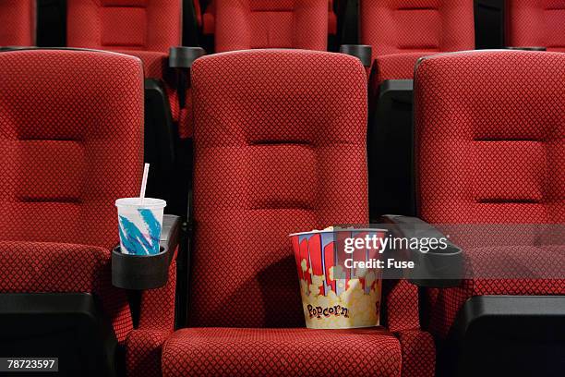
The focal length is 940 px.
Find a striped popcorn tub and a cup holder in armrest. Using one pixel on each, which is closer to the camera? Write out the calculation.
Striped popcorn tub: at (338, 279), depth ~ 199.1 cm
Cup holder in armrest: at (140, 270), depth ~ 177.0 cm
Compare the depths: 177.0 < 199.1
Closer: cup holder in armrest
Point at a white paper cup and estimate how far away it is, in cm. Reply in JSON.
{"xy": [140, 224], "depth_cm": 177.1}
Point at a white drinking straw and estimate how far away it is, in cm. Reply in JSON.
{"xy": [144, 183], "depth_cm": 183.3}
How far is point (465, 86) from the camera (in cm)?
214.9
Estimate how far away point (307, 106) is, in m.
2.168
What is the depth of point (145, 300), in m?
1.993
